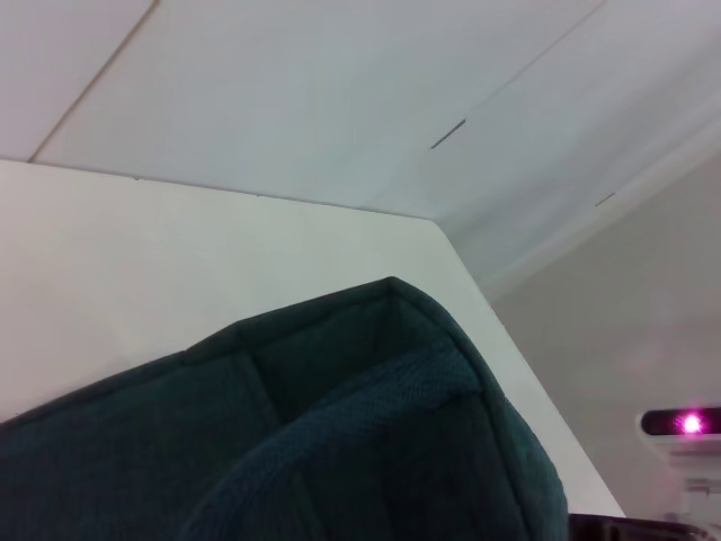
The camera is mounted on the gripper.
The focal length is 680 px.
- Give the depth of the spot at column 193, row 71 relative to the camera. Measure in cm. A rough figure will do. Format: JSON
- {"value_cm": 41}
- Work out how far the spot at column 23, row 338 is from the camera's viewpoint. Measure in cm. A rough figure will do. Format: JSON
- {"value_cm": 34}
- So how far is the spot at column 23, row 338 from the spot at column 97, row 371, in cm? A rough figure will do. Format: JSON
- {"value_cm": 4}
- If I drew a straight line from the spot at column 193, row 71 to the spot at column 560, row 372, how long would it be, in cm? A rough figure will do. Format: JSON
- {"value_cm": 135}
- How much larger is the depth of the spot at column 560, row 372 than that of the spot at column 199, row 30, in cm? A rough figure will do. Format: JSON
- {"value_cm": 120}
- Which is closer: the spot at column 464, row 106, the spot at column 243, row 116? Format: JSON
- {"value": "spot at column 243, row 116"}
